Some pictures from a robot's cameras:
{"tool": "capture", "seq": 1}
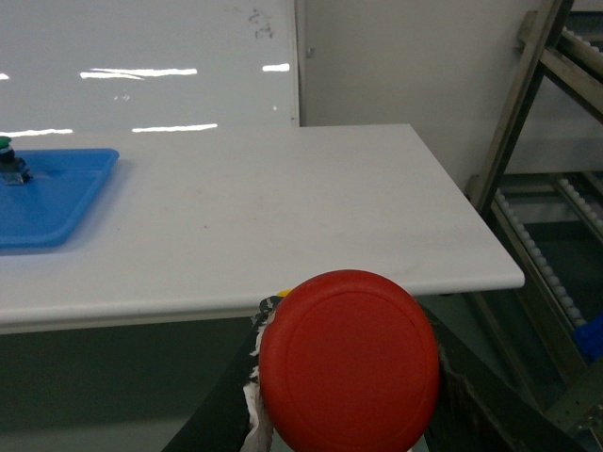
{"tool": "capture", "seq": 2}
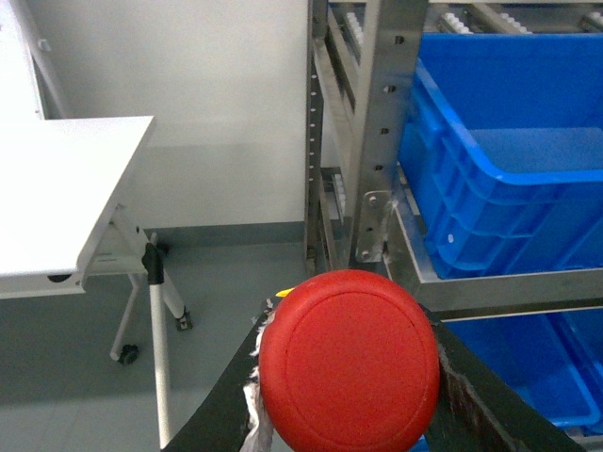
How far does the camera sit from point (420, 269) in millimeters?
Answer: 450mm
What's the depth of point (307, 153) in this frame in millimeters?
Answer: 1149mm
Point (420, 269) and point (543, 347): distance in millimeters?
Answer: 608mm
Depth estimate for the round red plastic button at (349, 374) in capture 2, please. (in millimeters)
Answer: 69mm
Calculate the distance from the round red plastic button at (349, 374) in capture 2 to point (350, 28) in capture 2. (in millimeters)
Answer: 1059mm
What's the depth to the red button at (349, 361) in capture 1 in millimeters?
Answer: 70mm
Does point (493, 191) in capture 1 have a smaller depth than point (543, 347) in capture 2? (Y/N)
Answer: N
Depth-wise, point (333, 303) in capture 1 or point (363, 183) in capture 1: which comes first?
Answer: point (333, 303) in capture 1
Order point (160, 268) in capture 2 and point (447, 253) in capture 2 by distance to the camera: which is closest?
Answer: point (447, 253) in capture 2
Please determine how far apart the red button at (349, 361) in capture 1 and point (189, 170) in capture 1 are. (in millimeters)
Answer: 680mm
